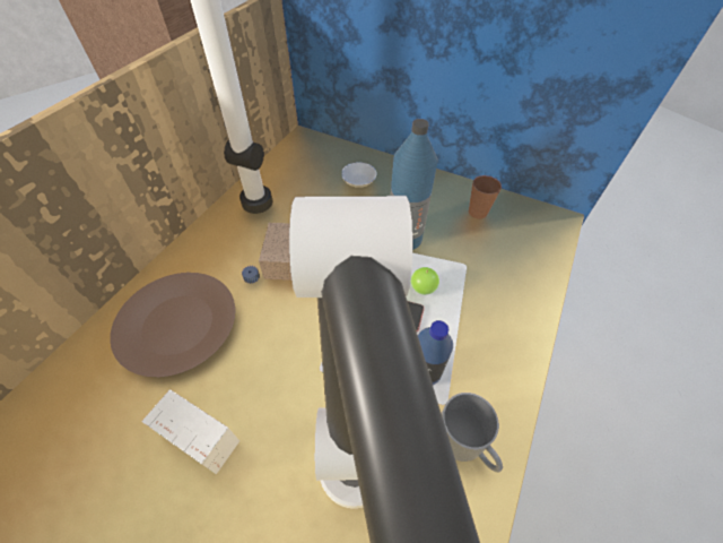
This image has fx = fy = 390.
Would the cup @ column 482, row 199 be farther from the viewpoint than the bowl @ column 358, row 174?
No.
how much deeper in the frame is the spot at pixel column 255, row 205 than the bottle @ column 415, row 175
About 22 cm.
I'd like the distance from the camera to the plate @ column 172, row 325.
About 81 cm.
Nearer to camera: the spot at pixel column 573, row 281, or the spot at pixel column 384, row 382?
The spot at pixel column 384, row 382.
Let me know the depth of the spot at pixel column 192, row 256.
About 93 cm.
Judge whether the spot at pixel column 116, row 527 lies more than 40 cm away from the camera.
Yes.
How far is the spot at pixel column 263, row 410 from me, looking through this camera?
About 71 cm.
